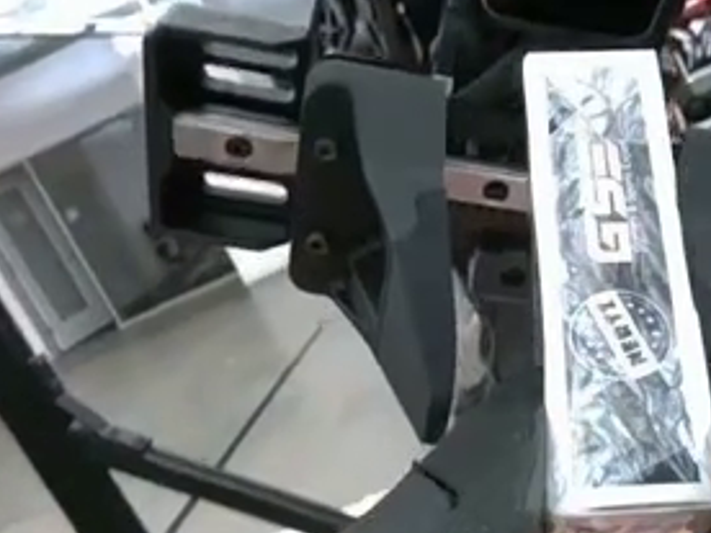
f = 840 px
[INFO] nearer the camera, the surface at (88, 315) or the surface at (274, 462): the surface at (274, 462)
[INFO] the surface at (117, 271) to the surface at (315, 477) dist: 2.57m
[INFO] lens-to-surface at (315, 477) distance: 3.19m
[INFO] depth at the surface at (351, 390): 3.88m
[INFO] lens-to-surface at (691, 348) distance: 0.09m
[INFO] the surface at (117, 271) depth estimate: 5.31m
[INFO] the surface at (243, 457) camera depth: 3.74m
